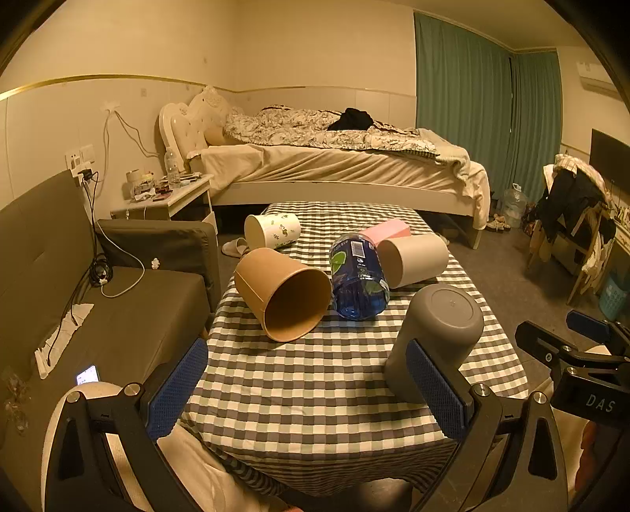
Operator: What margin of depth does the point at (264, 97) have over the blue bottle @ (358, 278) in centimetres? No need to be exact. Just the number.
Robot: 198
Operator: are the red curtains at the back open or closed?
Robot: Closed, but they're teal, not red.
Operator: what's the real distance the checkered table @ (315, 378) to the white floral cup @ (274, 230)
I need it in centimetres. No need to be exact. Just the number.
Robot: 24
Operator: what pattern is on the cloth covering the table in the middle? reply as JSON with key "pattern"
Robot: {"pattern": "checkered"}
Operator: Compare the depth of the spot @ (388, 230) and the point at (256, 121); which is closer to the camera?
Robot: spot @ (388, 230)
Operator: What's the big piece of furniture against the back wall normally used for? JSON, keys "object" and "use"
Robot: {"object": "bed", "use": "sleeping"}
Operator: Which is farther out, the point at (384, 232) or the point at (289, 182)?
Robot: point at (289, 182)
